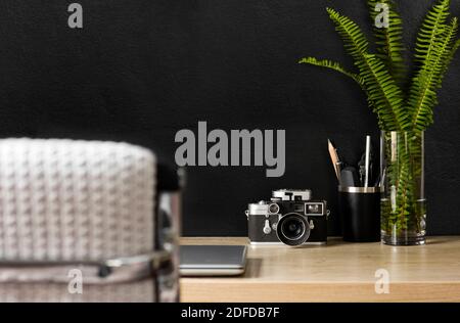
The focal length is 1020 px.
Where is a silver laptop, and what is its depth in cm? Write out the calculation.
Location: (213, 260)
Edge pixels: (181, 261), (245, 260)
Size in the image = √((245 − 181)² + (261 − 260)²) = 64 px
Physical size ≈ 9.9 cm
Depth = focal length × physical size ÷ size in the image = 1020 × 9.9 ÷ 64 = 157.8 cm
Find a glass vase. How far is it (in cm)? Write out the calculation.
Location: (403, 188)
Edge pixels: (402, 132), (404, 244)
Size in the image = √((404 − 402)² + (244 − 132)²) = 112 px
Physical size ≈ 19.3 cm
Depth = focal length × physical size ÷ size in the image = 1020 × 19.3 ÷ 112 = 175.8 cm
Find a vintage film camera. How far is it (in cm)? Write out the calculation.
Location: (288, 219)
Edge pixels: (247, 221), (327, 216)
Size in the image = √((327 − 247)² + (221 − 216)²) = 80 px
Physical size ≈ 13.8 cm
Depth = focal length × physical size ÷ size in the image = 1020 × 13.8 ÷ 80 = 175.9 cm
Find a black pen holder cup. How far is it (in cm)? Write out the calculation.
Location: (360, 213)
Edge pixels: (357, 187), (364, 241)
Size in the image = √((364 − 357)² + (241 − 187)²) = 54 px
Physical size ≈ 9.6 cm
Depth = focal length × physical size ÷ size in the image = 1020 × 9.6 ÷ 54 = 181.3 cm
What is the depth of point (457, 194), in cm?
188.2
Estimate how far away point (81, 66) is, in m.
1.87
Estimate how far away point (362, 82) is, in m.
1.83
